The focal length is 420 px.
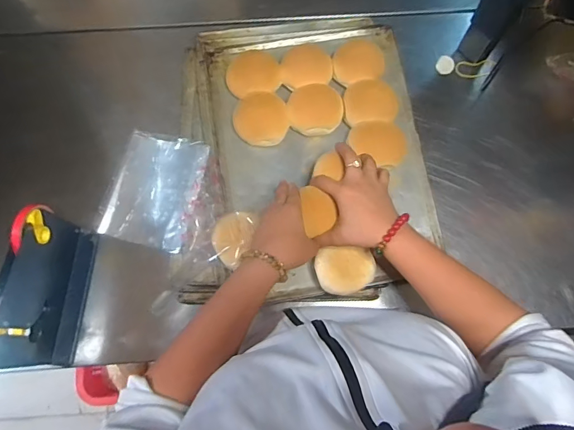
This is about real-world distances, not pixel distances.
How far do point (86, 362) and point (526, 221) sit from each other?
2.490ft

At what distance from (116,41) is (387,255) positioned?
0.652 metres

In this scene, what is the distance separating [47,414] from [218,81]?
1.476 meters

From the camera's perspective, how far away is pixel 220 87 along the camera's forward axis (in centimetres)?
73.6

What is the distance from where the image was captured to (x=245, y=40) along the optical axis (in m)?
0.781

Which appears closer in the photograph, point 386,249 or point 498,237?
point 386,249

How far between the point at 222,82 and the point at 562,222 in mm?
627

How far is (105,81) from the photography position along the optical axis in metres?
0.813

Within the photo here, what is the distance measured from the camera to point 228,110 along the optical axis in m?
0.722

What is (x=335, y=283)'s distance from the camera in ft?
1.994

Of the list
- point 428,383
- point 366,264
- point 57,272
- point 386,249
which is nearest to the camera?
point 428,383

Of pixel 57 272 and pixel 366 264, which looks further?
pixel 57 272

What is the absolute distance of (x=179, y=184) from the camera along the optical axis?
0.716 metres

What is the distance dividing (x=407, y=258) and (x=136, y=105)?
571 millimetres

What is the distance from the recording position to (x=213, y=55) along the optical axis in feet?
2.493

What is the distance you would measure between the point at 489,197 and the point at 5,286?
29.03 inches

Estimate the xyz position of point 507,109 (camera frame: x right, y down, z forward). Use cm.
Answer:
(42.1, -20.2, 79.1)

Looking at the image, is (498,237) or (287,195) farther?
(498,237)

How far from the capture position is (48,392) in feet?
5.188

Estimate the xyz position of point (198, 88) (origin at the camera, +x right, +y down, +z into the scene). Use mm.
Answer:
(-155, -222, 757)

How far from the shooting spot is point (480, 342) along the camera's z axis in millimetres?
462

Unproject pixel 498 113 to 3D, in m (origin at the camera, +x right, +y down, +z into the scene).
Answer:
(0.393, -0.187, 0.768)

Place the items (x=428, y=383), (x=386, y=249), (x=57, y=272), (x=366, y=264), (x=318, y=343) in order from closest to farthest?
1. (x=428, y=383)
2. (x=318, y=343)
3. (x=386, y=249)
4. (x=366, y=264)
5. (x=57, y=272)
